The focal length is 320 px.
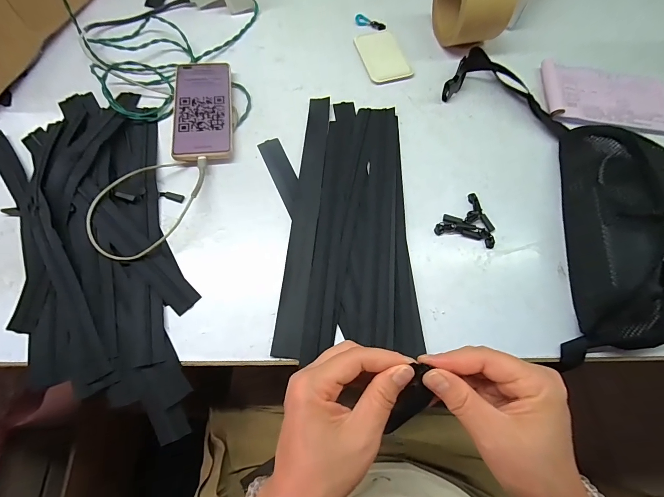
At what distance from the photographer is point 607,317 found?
32.2cm

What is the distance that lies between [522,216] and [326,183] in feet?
0.84

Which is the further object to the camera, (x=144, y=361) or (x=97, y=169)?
(x=97, y=169)

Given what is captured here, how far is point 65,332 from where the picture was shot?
33.5 centimetres

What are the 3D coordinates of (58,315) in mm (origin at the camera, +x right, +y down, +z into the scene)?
(-291, 71, 339)

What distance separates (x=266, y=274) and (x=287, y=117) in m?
0.23

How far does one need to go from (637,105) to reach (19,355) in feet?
2.73

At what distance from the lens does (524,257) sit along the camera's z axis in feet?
1.27

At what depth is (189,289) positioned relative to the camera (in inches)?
14.26

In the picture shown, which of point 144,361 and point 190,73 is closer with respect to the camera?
point 144,361

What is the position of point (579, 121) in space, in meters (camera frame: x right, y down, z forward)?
(0.346, -0.178, 0.446)

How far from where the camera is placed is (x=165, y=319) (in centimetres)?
34.8

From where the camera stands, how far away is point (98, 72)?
0.43m

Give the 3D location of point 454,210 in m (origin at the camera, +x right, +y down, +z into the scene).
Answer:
(0.156, -0.048, 0.407)

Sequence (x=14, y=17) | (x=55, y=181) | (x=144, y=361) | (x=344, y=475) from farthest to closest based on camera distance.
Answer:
(x=14, y=17) → (x=55, y=181) → (x=144, y=361) → (x=344, y=475)

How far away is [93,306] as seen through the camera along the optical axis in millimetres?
335

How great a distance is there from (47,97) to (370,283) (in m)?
0.54

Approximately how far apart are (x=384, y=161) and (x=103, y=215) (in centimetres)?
34.3

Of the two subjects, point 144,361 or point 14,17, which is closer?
point 144,361

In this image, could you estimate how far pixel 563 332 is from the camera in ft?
1.15

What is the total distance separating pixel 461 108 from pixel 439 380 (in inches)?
15.85

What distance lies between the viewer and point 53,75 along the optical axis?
475mm

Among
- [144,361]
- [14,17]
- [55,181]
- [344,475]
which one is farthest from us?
[14,17]
